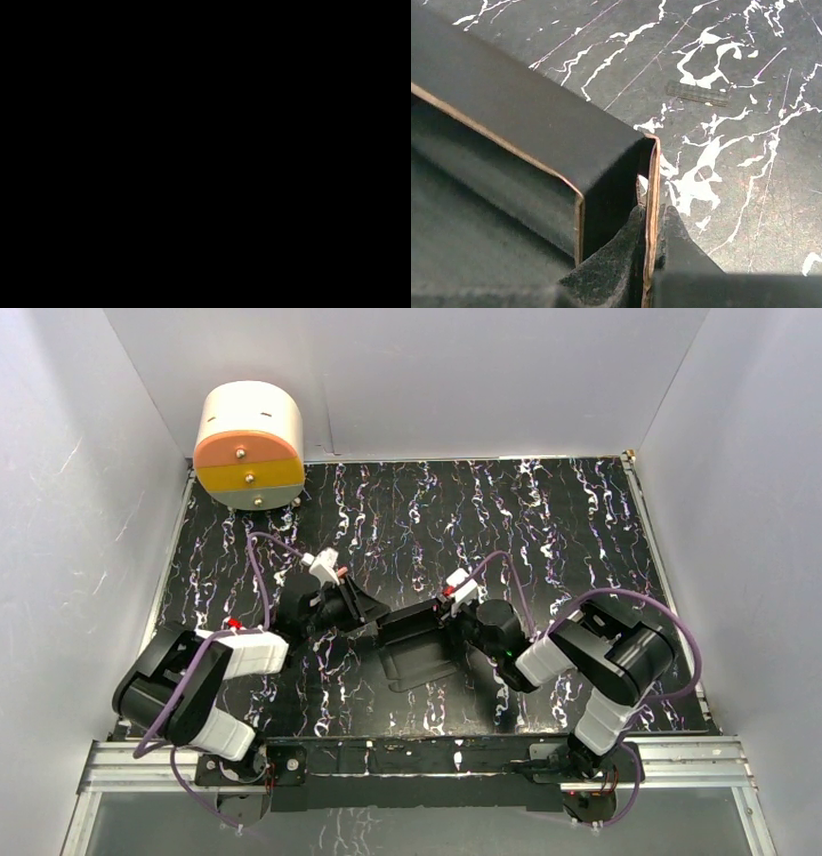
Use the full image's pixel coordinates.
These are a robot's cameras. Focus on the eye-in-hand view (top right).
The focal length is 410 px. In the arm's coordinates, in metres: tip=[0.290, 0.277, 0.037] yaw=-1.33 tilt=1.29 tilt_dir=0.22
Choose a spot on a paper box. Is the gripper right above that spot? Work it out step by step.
Paper box: at (492, 96)
Going straight down, the gripper lands at: (654, 214)
Error right in the image ~ -0.040 m
Error up in the image ~ 0.012 m
Image right, in the arm's axes = (cos(yaw), sin(yaw)) = (cos(-1.33), sin(-1.33)) = (0.238, -0.971)
Image up, in the arm's axes = (-sin(yaw), cos(yaw)) = (0.971, 0.238)
Move = error right * image right + error up * image up = -0.040 * (0.238, -0.971) + 0.012 * (0.971, 0.238) = (0.002, 0.042) m
Goal = tip + move = (0.290, 0.277) + (0.002, 0.042) = (0.292, 0.319) m
Length of the move = sqrt(0.002**2 + 0.042**2) = 0.042 m
Lined up (within 0.02 m)? 0.042 >= 0.02, so no
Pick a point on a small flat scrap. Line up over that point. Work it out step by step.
Small flat scrap: at (696, 94)
Going straight down, the gripper lands at: (654, 214)
Error right in the image ~ 0.020 m
Error up in the image ~ 0.066 m
Image right, in the arm's axes = (cos(yaw), sin(yaw)) = (cos(-1.33), sin(-1.33)) = (0.238, -0.971)
Image up, in the arm's axes = (-sin(yaw), cos(yaw)) = (0.971, 0.238)
Move = error right * image right + error up * image up = 0.020 * (0.238, -0.971) + 0.066 * (0.971, 0.238) = (0.069, -0.004) m
Goal = tip + move = (0.290, 0.277) + (0.069, -0.004) = (0.359, 0.273) m
Length of the move = sqrt(0.069**2 + (-0.004)**2) = 0.069 m
Already lined up (within 0.02 m)? 0.069 >= 0.02, so no
